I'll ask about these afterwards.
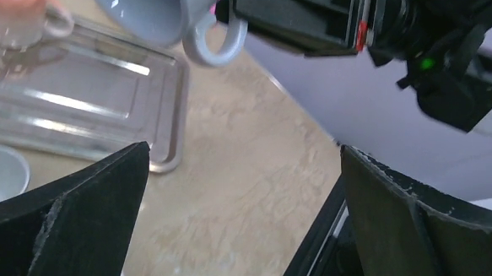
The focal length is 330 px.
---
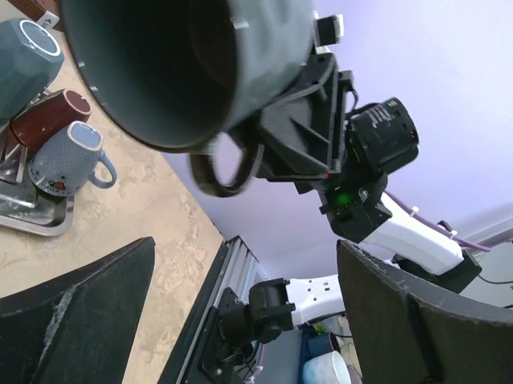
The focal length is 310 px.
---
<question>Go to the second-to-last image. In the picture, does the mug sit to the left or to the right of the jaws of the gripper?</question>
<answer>left</answer>
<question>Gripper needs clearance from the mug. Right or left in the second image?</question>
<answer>right</answer>
